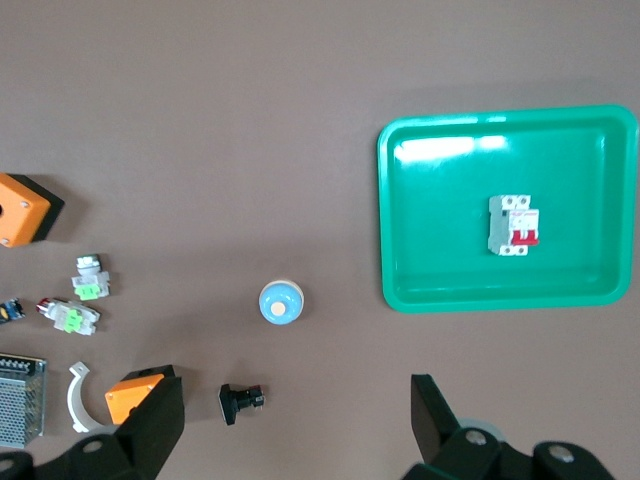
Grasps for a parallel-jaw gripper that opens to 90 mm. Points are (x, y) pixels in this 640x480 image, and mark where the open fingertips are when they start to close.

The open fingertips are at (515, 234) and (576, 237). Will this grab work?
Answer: No

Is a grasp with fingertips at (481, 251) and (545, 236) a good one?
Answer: Yes

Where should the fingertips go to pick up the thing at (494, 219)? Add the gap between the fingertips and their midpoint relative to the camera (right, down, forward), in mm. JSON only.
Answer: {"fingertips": [[485, 225], [541, 225]], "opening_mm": 72, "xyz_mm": [248, -21, 499]}

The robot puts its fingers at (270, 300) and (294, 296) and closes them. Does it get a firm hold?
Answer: No

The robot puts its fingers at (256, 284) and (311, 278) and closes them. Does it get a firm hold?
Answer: No

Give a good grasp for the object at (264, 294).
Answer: [[256, 287], [308, 312]]

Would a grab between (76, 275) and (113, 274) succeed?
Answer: Yes

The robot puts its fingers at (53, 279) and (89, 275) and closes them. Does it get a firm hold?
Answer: No

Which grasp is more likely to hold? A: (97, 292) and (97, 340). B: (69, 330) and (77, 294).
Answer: B

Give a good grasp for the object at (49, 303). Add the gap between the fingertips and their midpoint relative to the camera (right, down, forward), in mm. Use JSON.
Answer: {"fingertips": [[70, 292], [70, 333]], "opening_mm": 66, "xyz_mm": [-380, 108, 579]}

